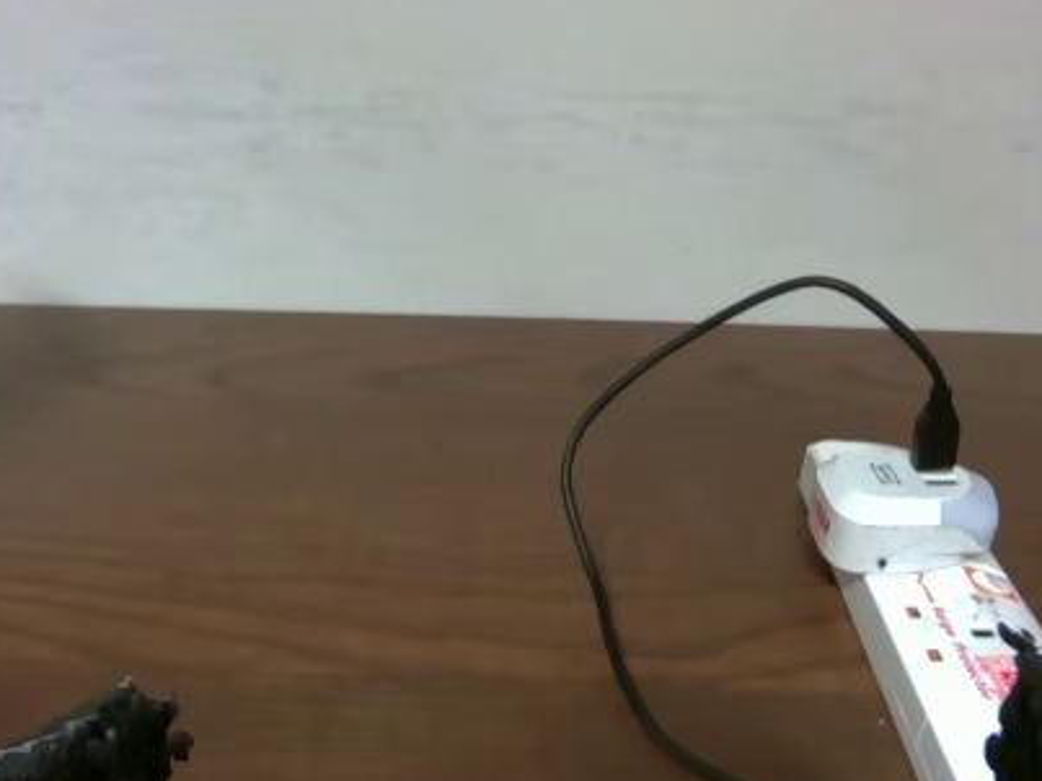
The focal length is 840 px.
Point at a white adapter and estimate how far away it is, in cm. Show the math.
Position in the image: (903, 521)
Endpoints: (872, 661), (1020, 598)
Apparent size = √((1020 - 872)² + (661 - 598)²) = 161 px
True size ≈ 6.1 cm
Distance from the camera = focal length × true size / apparent size = 840 × 6.1 / 161 = 31.8 cm
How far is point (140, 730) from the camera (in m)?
0.09
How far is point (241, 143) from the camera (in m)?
0.54
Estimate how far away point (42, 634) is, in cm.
33.4
